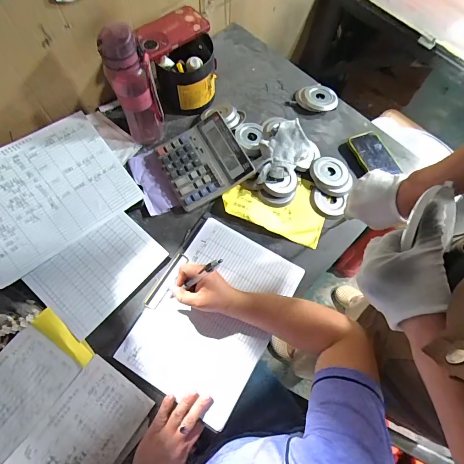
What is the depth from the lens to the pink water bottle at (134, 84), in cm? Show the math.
Edges: (113, 24), (153, 144)
True size across the line of sight ≈ 23.7 cm
Size in the image = √((153 − 113)² + (144 − 24)²) = 126 px
Focal length ≈ 310 px
Distance from the camera = focal length × true size ÷ size in the image = 310 × 23.7 ÷ 126 = 58.3 cm
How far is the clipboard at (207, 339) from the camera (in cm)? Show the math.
Edges: (253, 241), (166, 394)
True size across the line of sight ≈ 31.1 cm
Size in the image = √((253 − 166)² + (394 − 241)²) = 176 px
Distance from the camera = focal length × true size ÷ size in the image = 310 × 31.1 ÷ 176 = 54.8 cm
